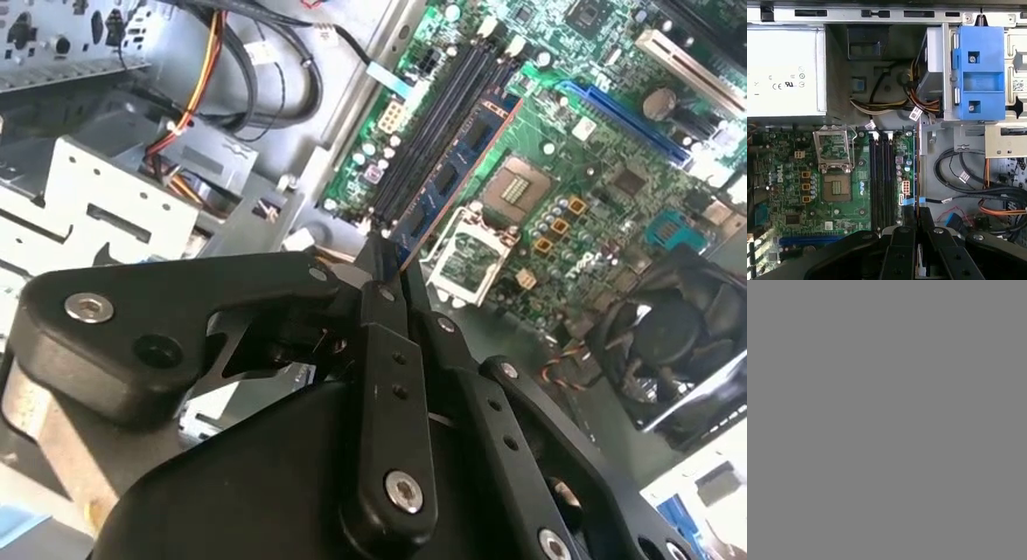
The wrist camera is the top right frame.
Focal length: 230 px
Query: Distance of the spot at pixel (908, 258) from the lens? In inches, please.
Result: That's 3 inches.
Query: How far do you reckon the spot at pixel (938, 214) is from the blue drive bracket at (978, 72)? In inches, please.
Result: 10 inches
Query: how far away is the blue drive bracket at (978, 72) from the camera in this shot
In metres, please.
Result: Maybe 0.20 metres.
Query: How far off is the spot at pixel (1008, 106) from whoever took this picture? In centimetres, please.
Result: 21 centimetres, roughly.
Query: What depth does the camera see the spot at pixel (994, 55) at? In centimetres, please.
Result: Roughly 20 centimetres from the viewpoint.
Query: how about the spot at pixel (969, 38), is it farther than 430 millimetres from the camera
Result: No
